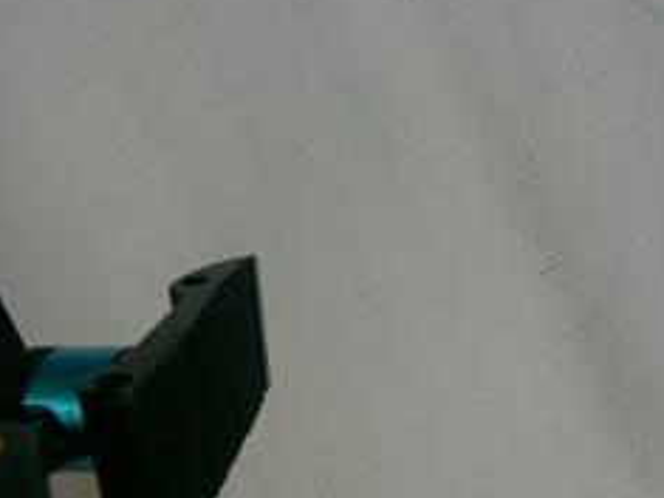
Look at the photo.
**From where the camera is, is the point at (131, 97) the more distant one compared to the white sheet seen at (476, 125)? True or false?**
true

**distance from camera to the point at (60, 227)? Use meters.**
about 0.294 meters

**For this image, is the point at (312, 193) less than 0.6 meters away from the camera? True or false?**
true

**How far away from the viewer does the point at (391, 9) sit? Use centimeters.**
about 24.4 centimeters

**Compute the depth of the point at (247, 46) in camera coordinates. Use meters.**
about 0.263 meters

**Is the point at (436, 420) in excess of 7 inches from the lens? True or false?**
true

